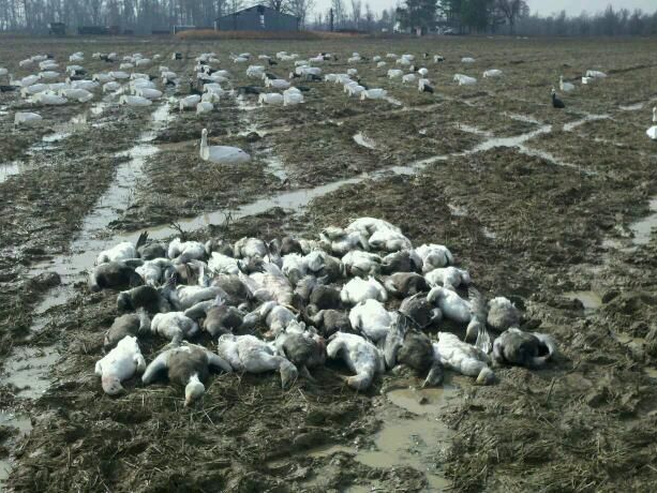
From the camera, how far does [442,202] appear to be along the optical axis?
33.7 feet

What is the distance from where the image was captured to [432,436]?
4812mm

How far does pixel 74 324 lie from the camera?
651 cm

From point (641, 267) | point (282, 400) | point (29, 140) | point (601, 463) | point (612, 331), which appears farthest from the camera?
point (29, 140)

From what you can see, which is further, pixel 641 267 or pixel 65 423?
pixel 641 267

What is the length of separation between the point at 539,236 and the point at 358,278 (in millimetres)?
2753

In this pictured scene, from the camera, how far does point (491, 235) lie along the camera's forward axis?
29.2 feet

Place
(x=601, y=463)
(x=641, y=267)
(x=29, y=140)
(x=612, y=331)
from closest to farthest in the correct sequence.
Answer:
1. (x=601, y=463)
2. (x=612, y=331)
3. (x=641, y=267)
4. (x=29, y=140)

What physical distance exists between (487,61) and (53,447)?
116ft

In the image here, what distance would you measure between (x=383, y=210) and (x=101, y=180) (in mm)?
4629

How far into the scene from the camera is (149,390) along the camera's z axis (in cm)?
531

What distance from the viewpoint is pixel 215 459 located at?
4563 millimetres

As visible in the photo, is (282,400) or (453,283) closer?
(282,400)

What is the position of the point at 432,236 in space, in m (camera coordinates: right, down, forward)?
(1.24, -0.12, 8.79)

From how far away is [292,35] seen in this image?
6630cm

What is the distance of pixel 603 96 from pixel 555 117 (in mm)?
4965

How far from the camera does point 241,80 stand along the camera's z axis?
92.3 ft

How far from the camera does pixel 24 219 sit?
9.55 m

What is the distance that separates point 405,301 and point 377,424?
1768 millimetres

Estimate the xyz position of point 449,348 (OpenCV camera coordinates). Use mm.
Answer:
(945, 799, 5750)

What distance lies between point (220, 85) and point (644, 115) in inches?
540

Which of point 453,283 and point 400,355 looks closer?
point 400,355

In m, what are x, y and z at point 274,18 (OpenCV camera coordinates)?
(-5.43, -23.11, 75.24)
